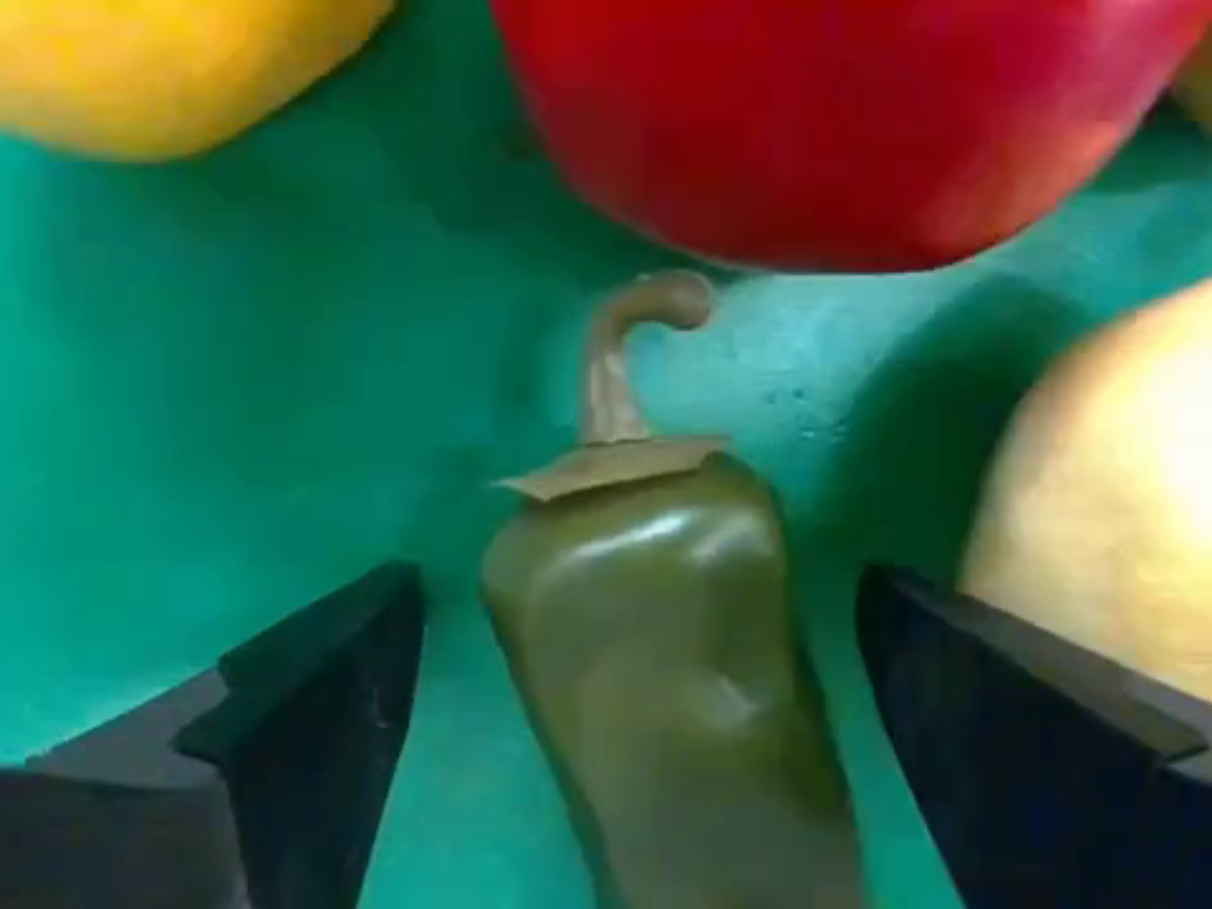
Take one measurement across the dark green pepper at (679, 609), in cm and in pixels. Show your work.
True span: about 3.1 cm
Edges: (504, 653), (786, 583)
Apparent span = sqrt((786 - 504)^2 + (653 - 583)^2) = 291 px
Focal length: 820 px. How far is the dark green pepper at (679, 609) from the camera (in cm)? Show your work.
Distance from the camera = focal length * true span / apparent span = 820 * 3.1 / 291 = 8.7 cm
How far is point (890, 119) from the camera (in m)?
0.06
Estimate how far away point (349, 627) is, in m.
0.08
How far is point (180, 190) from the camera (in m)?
0.10
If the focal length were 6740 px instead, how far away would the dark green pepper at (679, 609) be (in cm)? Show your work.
Distance from the camera = focal length * true span / apparent span = 6740 * 3.1 / 291 = 71.8 cm
